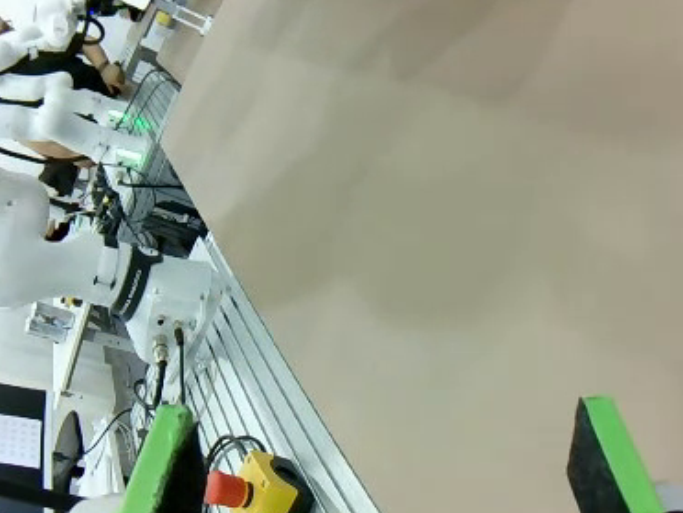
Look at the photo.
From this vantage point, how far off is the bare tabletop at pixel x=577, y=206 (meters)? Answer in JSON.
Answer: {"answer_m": 0.310}
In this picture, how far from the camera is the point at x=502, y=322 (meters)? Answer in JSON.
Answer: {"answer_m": 0.329}
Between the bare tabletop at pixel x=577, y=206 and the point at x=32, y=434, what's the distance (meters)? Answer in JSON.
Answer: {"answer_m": 1.268}
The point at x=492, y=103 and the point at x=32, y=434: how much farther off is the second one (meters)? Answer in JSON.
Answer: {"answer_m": 0.855}
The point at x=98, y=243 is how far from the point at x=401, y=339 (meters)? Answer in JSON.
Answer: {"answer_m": 0.763}
